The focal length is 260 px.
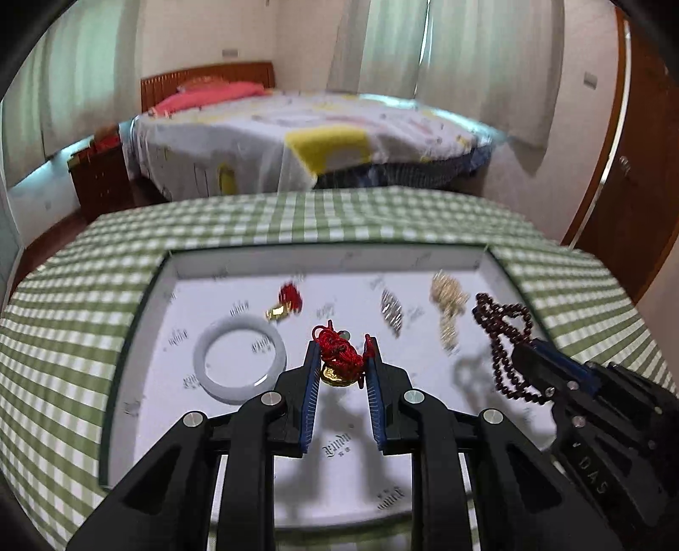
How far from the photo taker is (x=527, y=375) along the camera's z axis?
0.11m

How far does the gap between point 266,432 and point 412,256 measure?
8.54 inches

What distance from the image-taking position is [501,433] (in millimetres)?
55

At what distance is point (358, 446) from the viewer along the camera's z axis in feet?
0.45

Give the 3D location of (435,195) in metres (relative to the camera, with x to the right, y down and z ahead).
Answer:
(0.170, -0.163, 0.442)

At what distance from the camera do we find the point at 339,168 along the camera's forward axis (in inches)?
19.61

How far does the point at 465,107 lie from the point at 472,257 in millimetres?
1463

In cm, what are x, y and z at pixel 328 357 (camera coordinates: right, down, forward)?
(-0.7, 3.4, 11.7)

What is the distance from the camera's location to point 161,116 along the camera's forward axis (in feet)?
3.75

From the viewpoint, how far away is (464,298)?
221mm

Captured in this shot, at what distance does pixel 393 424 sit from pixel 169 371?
169 millimetres

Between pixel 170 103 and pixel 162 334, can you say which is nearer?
pixel 162 334

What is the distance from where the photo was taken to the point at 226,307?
205mm

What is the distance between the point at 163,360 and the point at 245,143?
1.513 feet

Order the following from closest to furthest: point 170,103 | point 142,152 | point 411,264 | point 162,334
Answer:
1. point 162,334
2. point 411,264
3. point 142,152
4. point 170,103

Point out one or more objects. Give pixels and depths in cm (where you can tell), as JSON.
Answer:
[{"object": "red-cord gold charm", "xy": [339, 360]}, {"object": "pale jade bangle", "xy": [240, 367]}, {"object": "brown door", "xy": [637, 170]}, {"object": "wooden nightstand", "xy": [101, 178]}, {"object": "bed", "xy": [318, 140], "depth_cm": 43.5}, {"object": "white-lined tray", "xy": [127, 338], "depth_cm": 13.3}]

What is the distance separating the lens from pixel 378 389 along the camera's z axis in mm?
86

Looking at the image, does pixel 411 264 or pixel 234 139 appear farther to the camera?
pixel 234 139
